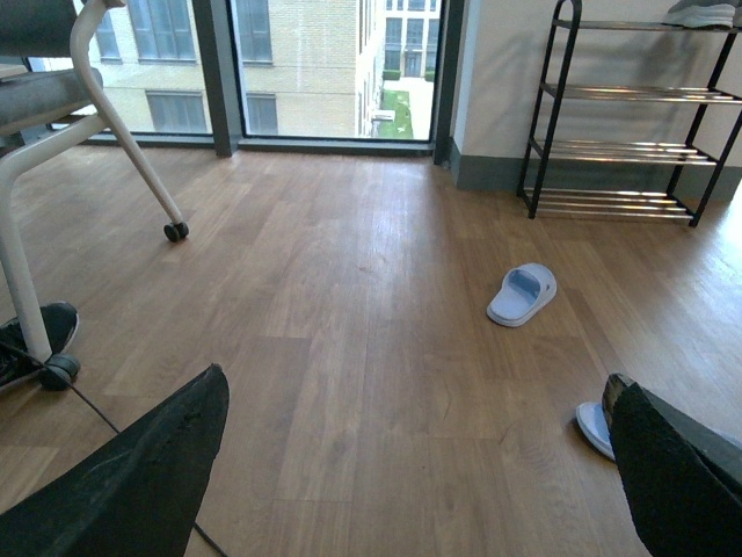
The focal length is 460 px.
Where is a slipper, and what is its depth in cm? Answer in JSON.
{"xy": [529, 284], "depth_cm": 98.9}
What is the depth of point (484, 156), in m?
1.528
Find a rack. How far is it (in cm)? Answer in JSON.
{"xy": [570, 202], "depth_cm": 146.4}
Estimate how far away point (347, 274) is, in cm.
106.5
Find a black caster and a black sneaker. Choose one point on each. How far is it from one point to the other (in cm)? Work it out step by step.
Black caster: at (60, 370), depth ~ 75.2 cm
Black sneaker: at (60, 318), depth ~ 85.6 cm
Offset across the image ~ 10.5 cm
Depth offset = 85.6 - 75.2 = 10.4 cm
Distance = sqrt(offset across the image**2 + depth offset**2) = sqrt(10.5**2 + 10.4**2) = 14.8 cm
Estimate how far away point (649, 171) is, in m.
1.504
